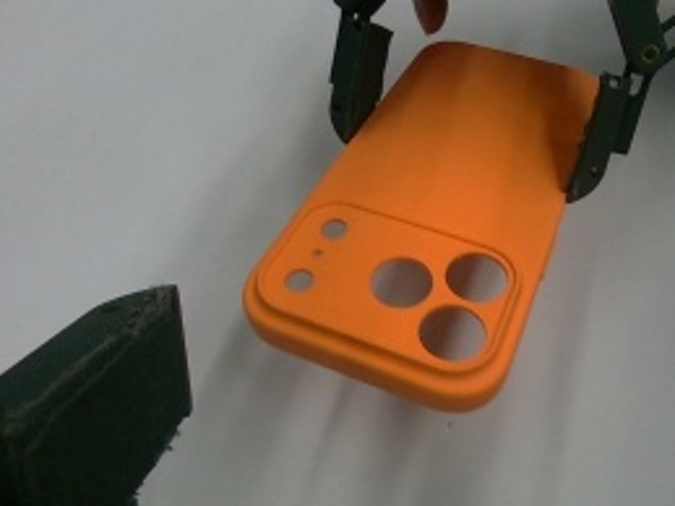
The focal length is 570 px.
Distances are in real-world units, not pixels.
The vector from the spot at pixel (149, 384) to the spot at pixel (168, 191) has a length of 0.204 metres.
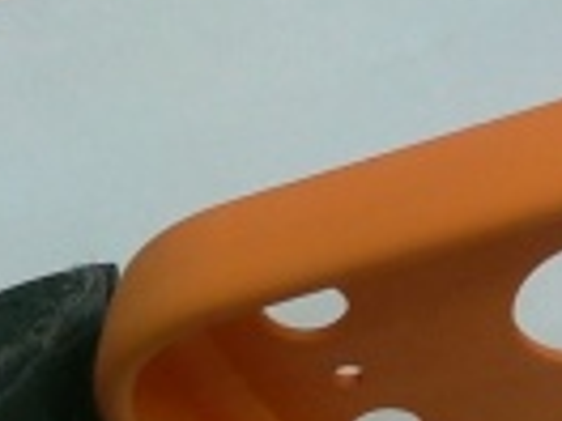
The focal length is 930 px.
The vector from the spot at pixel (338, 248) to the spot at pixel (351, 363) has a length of 0.024 metres.
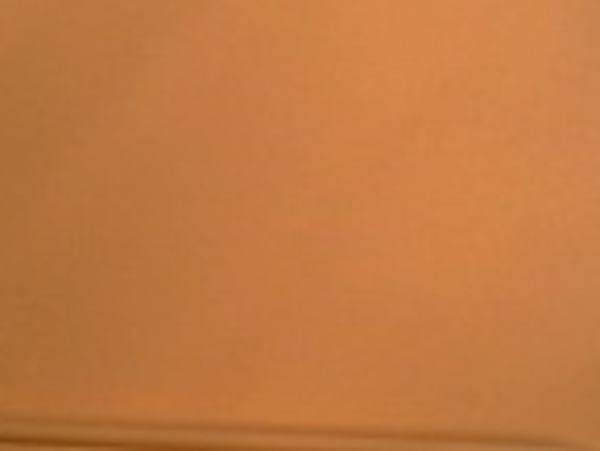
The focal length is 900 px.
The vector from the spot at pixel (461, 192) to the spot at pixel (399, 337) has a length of 0.016 metres.
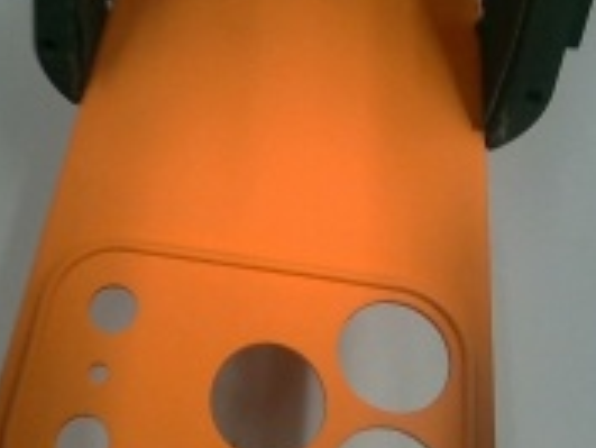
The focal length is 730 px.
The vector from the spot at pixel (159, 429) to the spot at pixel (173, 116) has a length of 0.056 metres.
